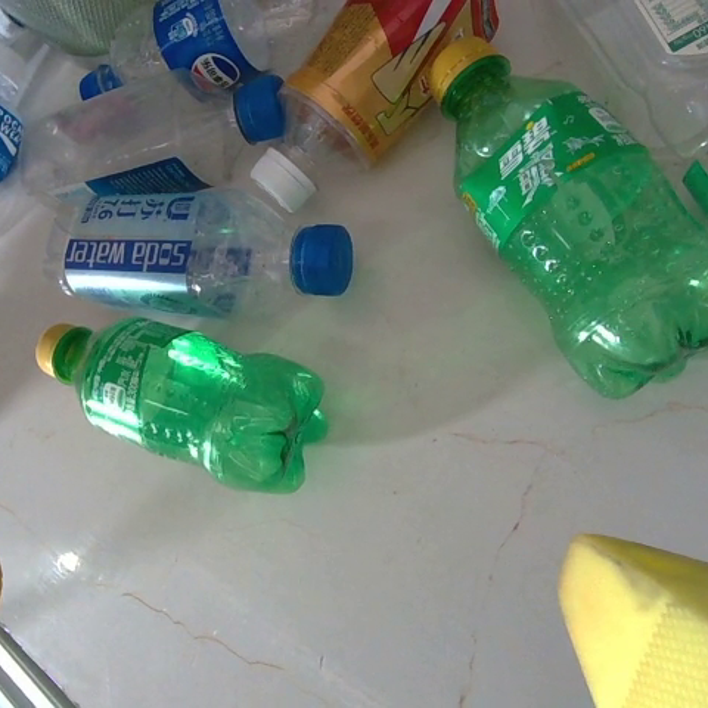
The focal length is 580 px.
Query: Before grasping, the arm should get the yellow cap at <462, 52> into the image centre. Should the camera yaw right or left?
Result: Right
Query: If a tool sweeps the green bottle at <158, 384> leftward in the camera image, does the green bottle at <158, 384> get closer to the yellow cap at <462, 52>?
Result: No
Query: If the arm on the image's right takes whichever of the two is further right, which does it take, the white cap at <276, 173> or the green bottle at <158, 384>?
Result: The white cap
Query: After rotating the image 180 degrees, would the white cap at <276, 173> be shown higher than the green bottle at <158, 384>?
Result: No
